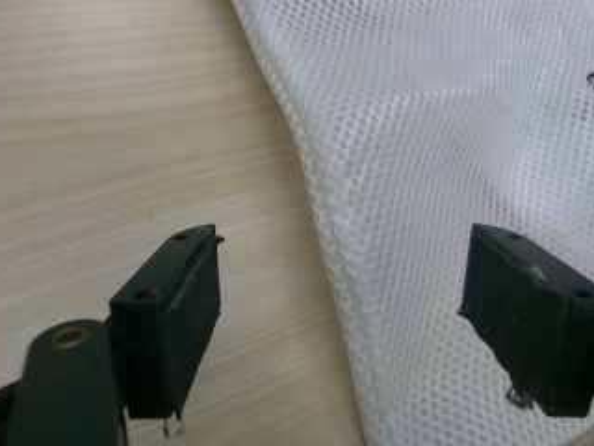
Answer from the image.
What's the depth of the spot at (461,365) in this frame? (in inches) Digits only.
6.2
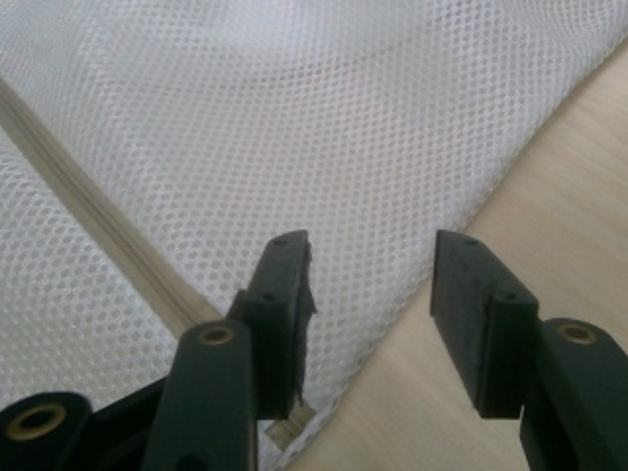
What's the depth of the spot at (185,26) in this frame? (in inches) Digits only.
8.4
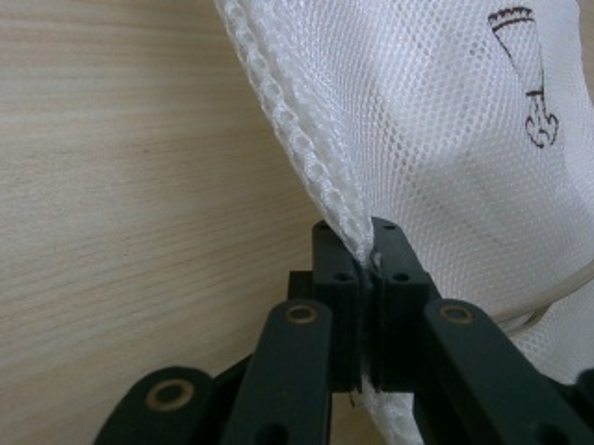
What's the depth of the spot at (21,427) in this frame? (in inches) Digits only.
3.7
